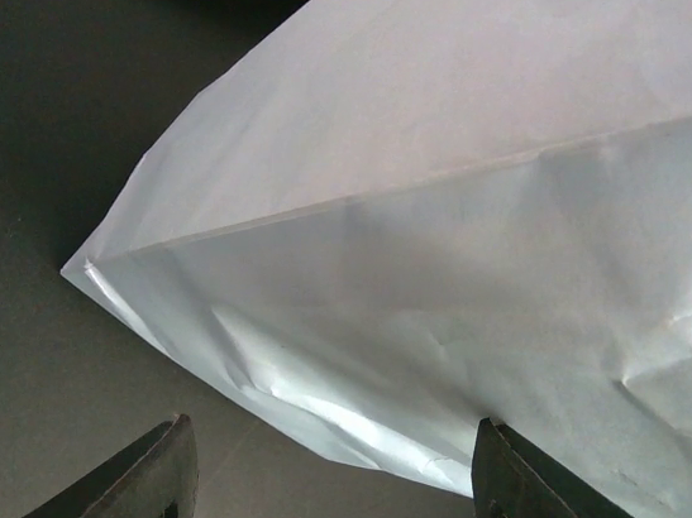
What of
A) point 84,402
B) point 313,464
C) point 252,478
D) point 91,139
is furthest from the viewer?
point 313,464

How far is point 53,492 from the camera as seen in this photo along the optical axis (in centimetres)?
22.2

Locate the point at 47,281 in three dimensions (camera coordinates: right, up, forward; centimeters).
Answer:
(-14.4, -1.1, 23.3)

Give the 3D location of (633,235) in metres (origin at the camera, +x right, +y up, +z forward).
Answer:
(0.036, 0.003, 0.063)

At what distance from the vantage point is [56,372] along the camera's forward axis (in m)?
0.23

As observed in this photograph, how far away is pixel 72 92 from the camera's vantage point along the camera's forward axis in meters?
0.26

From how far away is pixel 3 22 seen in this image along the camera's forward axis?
23.7cm

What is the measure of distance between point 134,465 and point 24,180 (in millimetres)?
216

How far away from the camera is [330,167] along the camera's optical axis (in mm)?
97

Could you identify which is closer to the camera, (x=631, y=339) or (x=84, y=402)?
(x=631, y=339)

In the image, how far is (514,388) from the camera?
88 mm

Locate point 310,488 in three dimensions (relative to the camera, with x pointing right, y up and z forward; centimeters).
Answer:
(-2.4, -15.5, 32.7)

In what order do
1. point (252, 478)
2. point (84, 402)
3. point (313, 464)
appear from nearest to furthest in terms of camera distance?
1. point (84, 402)
2. point (252, 478)
3. point (313, 464)

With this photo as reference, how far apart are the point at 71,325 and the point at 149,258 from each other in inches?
4.58

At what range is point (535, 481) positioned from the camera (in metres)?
0.07

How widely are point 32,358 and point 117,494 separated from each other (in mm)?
200

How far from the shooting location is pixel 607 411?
0.08 metres

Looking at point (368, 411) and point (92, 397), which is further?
point (92, 397)

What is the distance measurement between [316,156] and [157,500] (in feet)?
0.23

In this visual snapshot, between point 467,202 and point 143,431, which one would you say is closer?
point 467,202

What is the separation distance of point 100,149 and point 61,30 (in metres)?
0.06

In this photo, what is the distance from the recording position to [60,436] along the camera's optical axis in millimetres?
227
